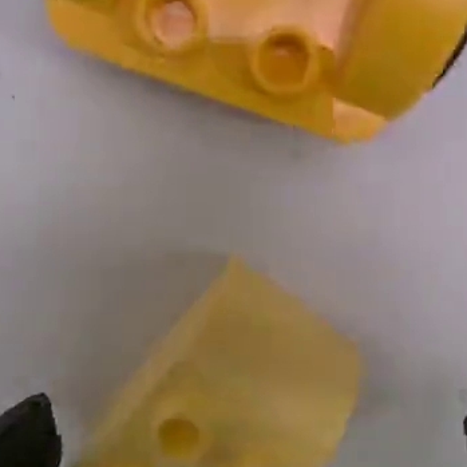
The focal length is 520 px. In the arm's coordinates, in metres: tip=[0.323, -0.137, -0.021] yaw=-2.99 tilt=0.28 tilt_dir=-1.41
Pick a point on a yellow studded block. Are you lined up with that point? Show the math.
Yellow studded block: at (313, 18)
Where the gripper would land: (264, 420)
Offset right in the image ≈ 0.007 m
Offset up in the image ≈ 0.066 m
Image right, in the arm's axes = (cos(yaw), sin(yaw)) = (cos(-2.99), sin(-2.99)) = (-0.989, -0.151)
Image up, in the arm's axes = (-sin(yaw), cos(yaw)) = (0.151, -0.989)
Move = offset right * image right + offset up * image up = 0.007 * (-0.989, -0.151) + 0.066 * (0.151, -0.989) = (0.003, -0.066) m
New position = tip + move = (0.323, -0.137) + (0.003, -0.066) = (0.326, -0.203) m
Distance to move = sqrt(0.003^2 + (-0.066)^2) = 0.066 m
Lined up (within 0.02 m)? 0.066 >= 0.02, so no
